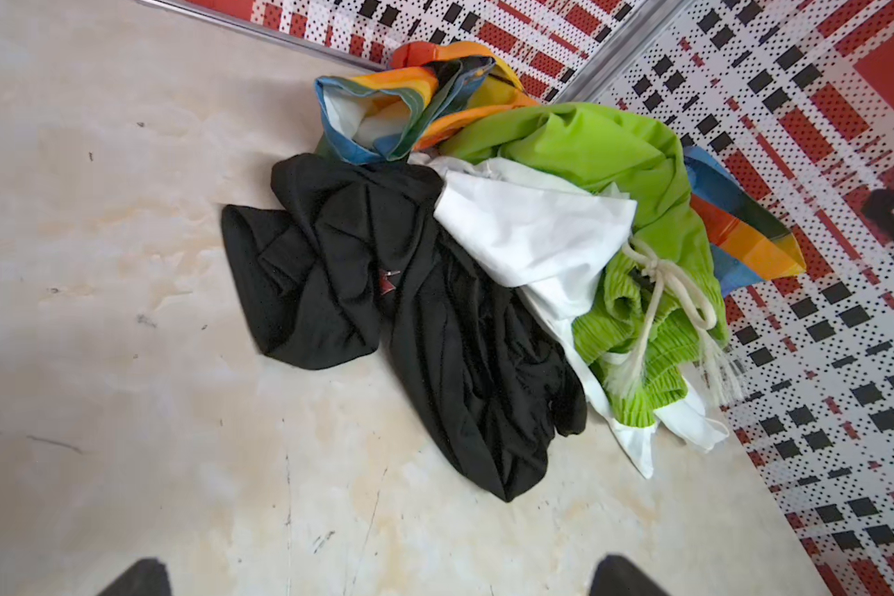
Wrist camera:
<question>To lose sight of the lime green cloth at column 595, row 144 as quickly as possible by panning, which way should the camera go, left or right?</question>
<answer>left</answer>
<question>If the camera had to face away from the lime green cloth at column 595, row 144, which way would it rotate, right or left?</question>
<answer>left</answer>
